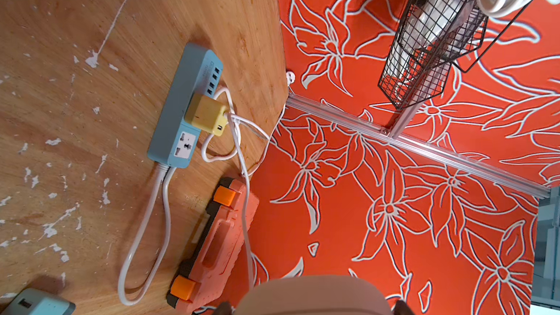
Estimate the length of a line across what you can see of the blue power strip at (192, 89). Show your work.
Actual span ≈ 15.4 cm
Edge pixels: (165, 164), (207, 49)
Span in pixels = √((207 - 165)² + (164 - 49)²) = 122 px
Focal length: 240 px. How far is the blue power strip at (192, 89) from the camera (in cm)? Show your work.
Distance = focal length · actual span / span in pixels = 240 · 15.4 / 122 = 30.3 cm
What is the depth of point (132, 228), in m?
0.345
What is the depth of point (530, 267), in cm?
78.8
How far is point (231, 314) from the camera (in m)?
0.088
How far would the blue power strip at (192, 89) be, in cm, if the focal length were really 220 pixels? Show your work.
Distance = focal length · actual span / span in pixels = 220 · 15.4 / 122 = 27.8 cm
